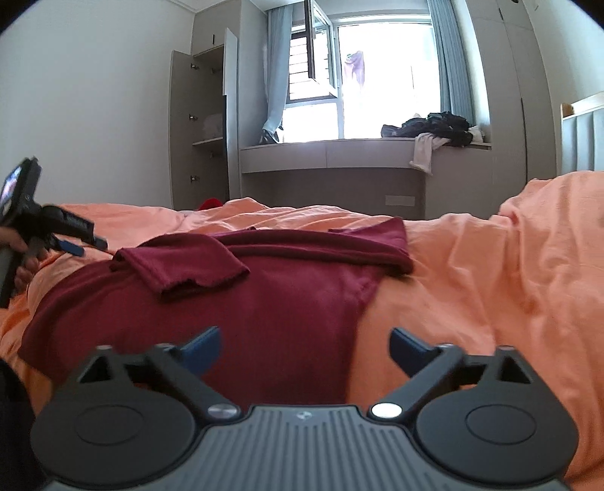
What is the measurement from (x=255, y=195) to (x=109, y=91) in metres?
1.45

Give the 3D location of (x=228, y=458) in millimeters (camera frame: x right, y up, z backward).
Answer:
(-16, -40, -44)

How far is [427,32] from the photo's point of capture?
1.83 m

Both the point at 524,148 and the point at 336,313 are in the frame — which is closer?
the point at 336,313

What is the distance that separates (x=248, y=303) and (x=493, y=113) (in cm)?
192.2

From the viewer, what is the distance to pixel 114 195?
1.55 meters

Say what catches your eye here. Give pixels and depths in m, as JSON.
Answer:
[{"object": "grey ledge", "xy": [328, 151], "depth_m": 1.791}, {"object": "orange bed sheet", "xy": [491, 283], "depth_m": 0.279}]

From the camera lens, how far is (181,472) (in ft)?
0.13

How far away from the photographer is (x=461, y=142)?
1442 millimetres

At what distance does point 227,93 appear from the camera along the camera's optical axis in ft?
5.63

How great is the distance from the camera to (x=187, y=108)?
6.596ft

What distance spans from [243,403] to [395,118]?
2.63 meters

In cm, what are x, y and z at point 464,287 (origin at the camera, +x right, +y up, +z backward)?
(17.4, -3.1, -27.5)

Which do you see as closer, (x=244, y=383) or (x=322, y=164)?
(x=244, y=383)

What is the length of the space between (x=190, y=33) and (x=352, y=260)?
2.77m

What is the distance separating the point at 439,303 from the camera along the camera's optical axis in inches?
10.11

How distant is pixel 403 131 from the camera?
1649 millimetres

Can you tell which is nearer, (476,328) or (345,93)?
(476,328)
